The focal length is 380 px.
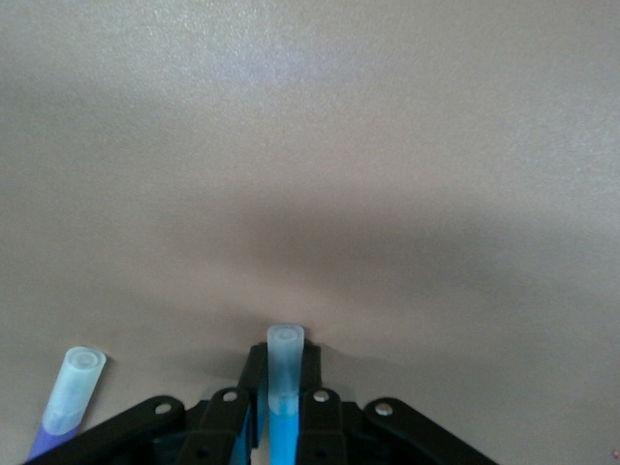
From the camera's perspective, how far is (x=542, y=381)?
16.2cm

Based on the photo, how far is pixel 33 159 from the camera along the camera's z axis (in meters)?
0.144

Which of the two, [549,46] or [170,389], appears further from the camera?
[170,389]

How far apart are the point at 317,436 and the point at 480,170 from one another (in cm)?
10.9

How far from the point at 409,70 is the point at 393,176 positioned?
3.8cm

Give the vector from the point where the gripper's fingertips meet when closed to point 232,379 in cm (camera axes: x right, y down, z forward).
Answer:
(-2.4, 0.5, 0.1)

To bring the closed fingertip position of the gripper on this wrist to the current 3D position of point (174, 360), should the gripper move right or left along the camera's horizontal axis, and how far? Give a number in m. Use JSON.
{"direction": "left", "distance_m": 0.050}

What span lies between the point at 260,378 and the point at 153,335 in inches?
2.22

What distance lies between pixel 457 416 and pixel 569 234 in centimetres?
9.2

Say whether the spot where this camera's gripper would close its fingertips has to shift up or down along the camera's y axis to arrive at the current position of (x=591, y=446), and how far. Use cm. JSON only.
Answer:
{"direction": "down", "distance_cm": 3.7}

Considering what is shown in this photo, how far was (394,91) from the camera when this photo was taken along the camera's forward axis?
13.6cm

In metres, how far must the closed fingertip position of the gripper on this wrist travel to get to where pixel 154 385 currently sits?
0.061

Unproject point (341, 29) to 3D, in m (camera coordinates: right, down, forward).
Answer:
(0.010, -0.072, 0.131)

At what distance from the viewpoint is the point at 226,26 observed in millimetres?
132

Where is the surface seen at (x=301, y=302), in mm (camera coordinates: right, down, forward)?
(-4, 28, 156)

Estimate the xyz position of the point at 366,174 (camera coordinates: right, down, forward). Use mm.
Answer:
(21, -23, 143)

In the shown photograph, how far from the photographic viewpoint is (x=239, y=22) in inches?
5.17

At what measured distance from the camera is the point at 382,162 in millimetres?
142

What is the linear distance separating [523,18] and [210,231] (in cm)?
13.7

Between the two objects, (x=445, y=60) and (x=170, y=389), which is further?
(x=170, y=389)

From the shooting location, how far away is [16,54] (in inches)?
5.33

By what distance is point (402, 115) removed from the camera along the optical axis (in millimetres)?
137

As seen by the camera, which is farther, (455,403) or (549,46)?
(455,403)

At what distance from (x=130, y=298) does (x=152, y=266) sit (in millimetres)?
18

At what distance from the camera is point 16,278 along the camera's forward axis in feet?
0.512
